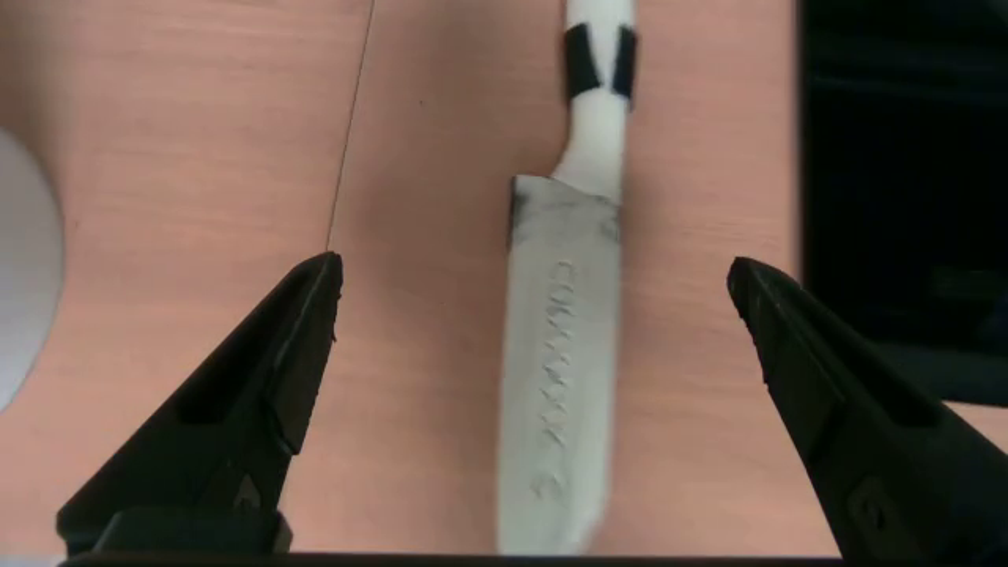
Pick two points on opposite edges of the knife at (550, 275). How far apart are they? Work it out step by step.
Real size: about 4.3 cm
Opposite edges: (507, 273), (620, 280)
Apparent size = sqrt((620 - 507)^2 + (280 - 273)^2) = 113 px
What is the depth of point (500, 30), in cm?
22.5
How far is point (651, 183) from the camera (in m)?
0.21
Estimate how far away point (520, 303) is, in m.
0.18
